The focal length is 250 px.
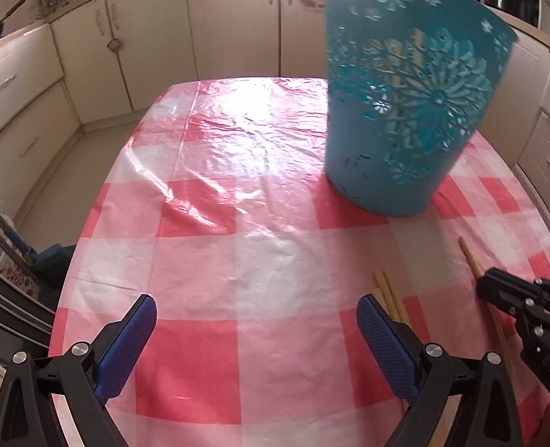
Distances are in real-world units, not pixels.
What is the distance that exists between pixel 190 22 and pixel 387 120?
105.6cm

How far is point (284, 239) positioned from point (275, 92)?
23.4 cm

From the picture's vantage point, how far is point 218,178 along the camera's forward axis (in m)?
0.191

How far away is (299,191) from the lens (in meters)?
0.186

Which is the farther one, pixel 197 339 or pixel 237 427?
pixel 197 339

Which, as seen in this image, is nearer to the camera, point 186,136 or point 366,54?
point 366,54

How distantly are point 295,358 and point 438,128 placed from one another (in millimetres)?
142

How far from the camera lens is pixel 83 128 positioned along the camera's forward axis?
3.365 ft

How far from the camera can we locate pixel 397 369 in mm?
70

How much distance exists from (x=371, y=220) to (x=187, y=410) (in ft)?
0.544

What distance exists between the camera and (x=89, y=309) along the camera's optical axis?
114 millimetres

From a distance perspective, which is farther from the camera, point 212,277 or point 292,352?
point 212,277

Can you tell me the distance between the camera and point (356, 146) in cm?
14.5

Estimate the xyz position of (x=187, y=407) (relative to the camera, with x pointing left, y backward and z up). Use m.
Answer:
(0.040, -0.090, -0.089)

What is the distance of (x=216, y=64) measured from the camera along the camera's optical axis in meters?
0.907

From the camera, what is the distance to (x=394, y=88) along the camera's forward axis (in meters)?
0.101

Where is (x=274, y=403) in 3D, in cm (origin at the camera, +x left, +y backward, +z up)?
(-0.2, -9.6, -8.5)
